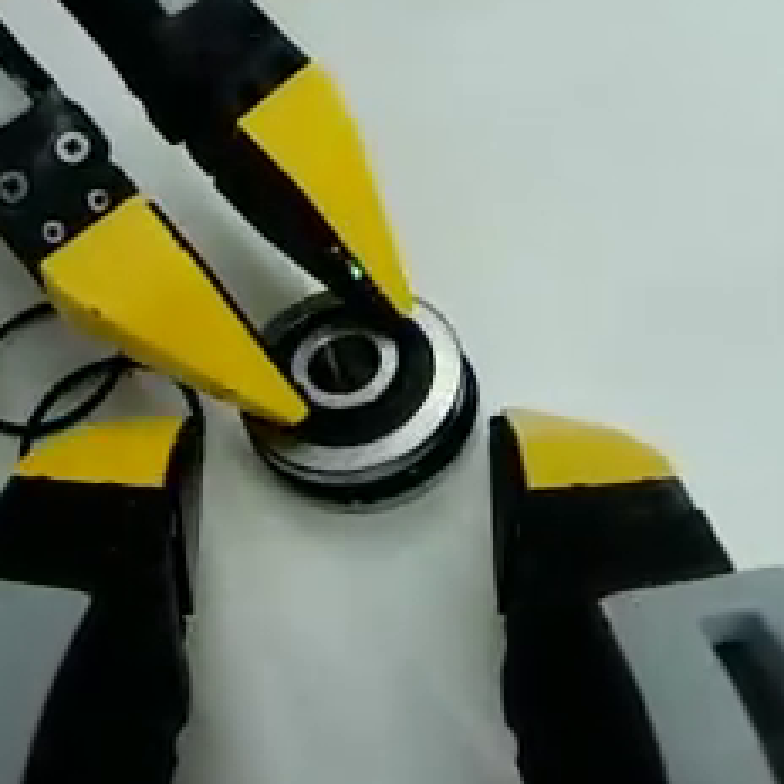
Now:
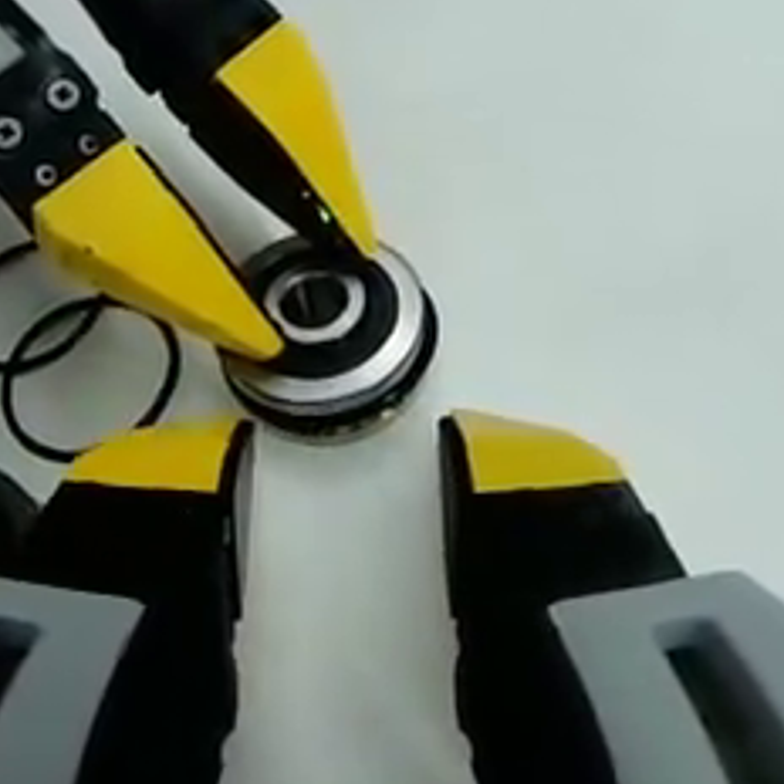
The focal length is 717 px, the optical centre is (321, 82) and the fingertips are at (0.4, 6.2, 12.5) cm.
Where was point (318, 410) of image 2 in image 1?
[349, 479]
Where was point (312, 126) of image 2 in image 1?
[340, 175]
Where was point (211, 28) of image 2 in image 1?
[234, 74]
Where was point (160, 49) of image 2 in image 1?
[182, 97]
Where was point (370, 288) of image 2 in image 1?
[403, 348]
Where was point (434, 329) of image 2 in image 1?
[474, 390]
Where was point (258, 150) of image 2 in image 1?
[283, 202]
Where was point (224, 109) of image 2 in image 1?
[248, 160]
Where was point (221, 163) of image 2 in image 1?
[247, 216]
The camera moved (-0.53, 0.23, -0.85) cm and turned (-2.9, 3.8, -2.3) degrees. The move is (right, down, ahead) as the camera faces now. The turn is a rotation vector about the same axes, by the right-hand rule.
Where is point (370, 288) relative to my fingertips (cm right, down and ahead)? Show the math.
In image 1: (403, 348)
Lens distortion: small
Without the rotation = (403, 348) rotated by (2.9, -3.8, 2.3) degrees = (344, 308)
Disparity in x = 344 - 370 = -26 px
Pixels from centre = 344 - 321 = 23 px
Depth = (focal length · move right - pixels from centre · move ahead) / disparity = (717 · (-0.53) - 23 · (-0.85)) / (-26) = (-380.01 - (-19.55)) / (-26) = -360.46 / (-26) = 13.9 cm
Right of the camera = (x - centre x) · depth / focal length = (370 - 321) · 13.9 / 717 = 0.9 cm
Down from the camera = (y - centre y) · depth / focal length = (288 - 82) · 13.9 / 717 = 4.0 cm
Offset = (right, down, depth) - fingertips = (0.9, 4.0, 13.9) - (0.4, 6.2, 12.5) = (0.5, -2.2, 1.4) cm
Between the fingers? no
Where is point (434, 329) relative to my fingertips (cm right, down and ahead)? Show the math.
In image 1: (474, 390)
Lens distortion: too large to triangulate
Depth ≈ 13.1 cm
Right of the camera ≈ 2.2 cm
Down from the camera ≈ 4.8 cm
Offset = (right, down, depth) - fingertips = (2.2, 4.8, 13.1) - (0.4, 6.2, 12.5) = (1.8, -1.4, 0.6) cm
Between the fingers? maybe
